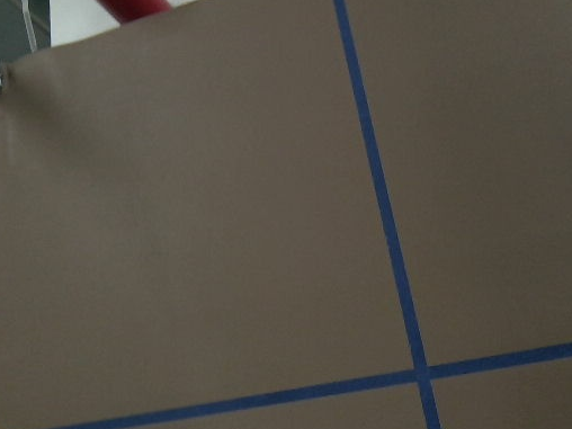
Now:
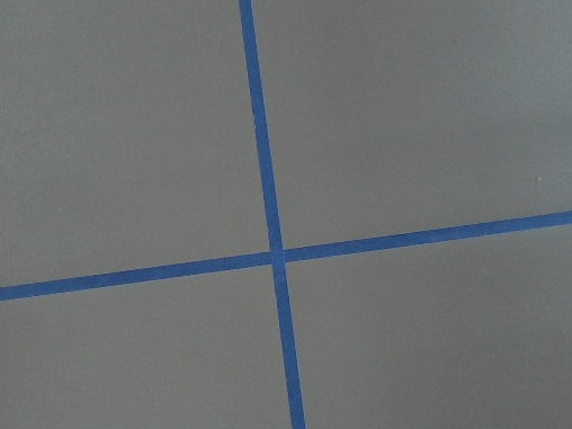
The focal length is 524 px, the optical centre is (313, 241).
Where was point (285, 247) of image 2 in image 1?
[429, 364]
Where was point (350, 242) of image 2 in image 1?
[495, 356]
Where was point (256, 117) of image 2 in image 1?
[389, 238]
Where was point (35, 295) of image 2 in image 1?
[203, 416]
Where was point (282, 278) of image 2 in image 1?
[428, 396]
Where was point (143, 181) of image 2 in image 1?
[290, 307]
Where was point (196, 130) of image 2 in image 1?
[334, 255]
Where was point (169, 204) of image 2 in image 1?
[315, 326]
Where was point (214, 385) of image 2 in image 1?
out of view
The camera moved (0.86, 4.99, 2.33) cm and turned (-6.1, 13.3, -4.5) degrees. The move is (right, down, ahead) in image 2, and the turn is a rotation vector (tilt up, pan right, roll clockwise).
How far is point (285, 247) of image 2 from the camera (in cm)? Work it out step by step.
In image 1: (429, 364)
Lens distortion: small
Corrected for the turn = (429, 364) rotated by (6.1, -13.3, 4.5) degrees = (297, 308)
Disparity in y = 308 − 247 = 61 px
Pixels from centre = 308 − 241 = 67 px
Depth = (focal length × move down − pixels from centre × move ahead) / disparity = (524 × 4.99 − 67 × 2.33) / 61 = (2614.76 − 156.11) / 61 = 2458.65 / 61 = 40.3 cm
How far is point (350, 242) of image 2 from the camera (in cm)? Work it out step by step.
In image 1: (495, 356)
Lens distortion: small
Corrected for the turn = (495, 356) rotated by (6.1, -13.3, 4.5) degrees = (358, 303)
Disparity in y = 303 − 242 = 61 px
Pixels from centre = 303 − 241 = 62 px
Depth = (focal length × move down − pixels from centre × move ahead) / disparity = (524 × 4.99 − 62 × 2.33) / 61 = (2614.76 − 144.46) / 61 = 2470.3 / 61 = 40.5 cm
